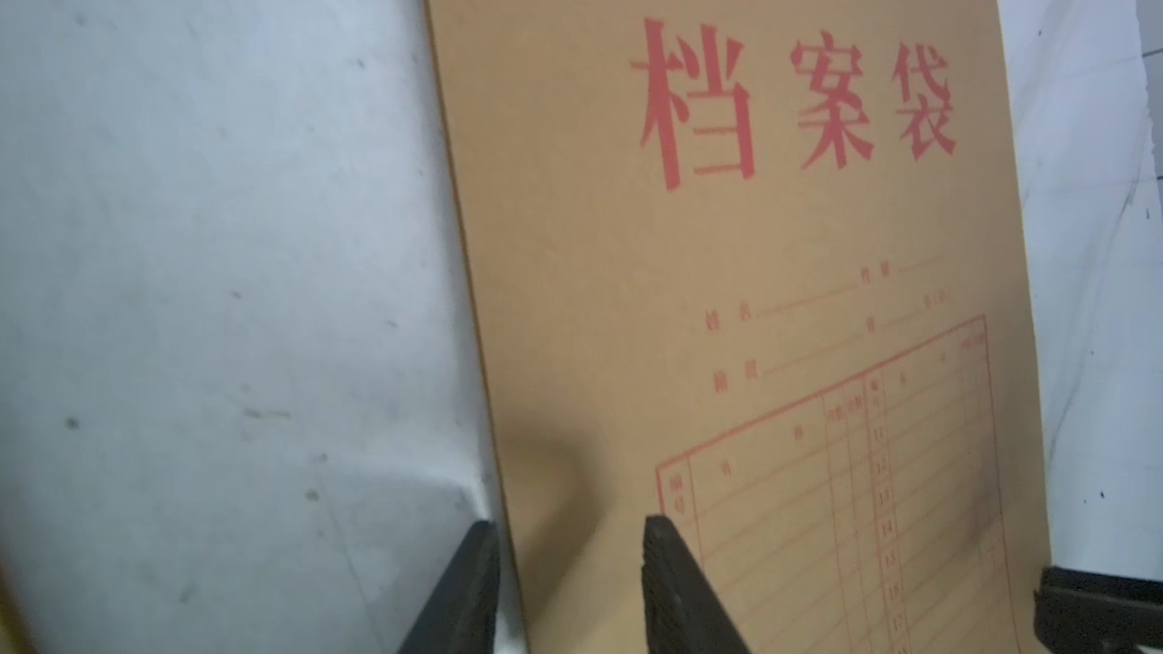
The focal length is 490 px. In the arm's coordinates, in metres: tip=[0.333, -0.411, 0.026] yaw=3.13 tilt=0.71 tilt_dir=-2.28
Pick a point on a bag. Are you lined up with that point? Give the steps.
Bag: pixel (771, 278)
Going straight down, the gripper lands at: (536, 524)
Error right in the picture ≈ 0.069 m
Error up in the picture ≈ 0.049 m
Picture right, in the arm's axes = (cos(yaw), sin(yaw)) = (cos(3.13), sin(3.13)) = (-1.000, 0.012)
Picture up, in the arm's axes = (-sin(yaw), cos(yaw)) = (-0.012, -1.000)
Move = error right · picture right + error up · picture up = 0.069 · (-1.000, 0.012) + 0.049 · (-0.012, -1.000) = (-0.070, -0.048) m
Goal = tip + move = (0.333, -0.411) + (-0.070, -0.048) = (0.263, -0.459) m
Distance to move = √((-0.070)² + (-0.048)²) = 0.085 m
Lined up (within 0.02 m)? 0.085 ≥ 0.02, so no
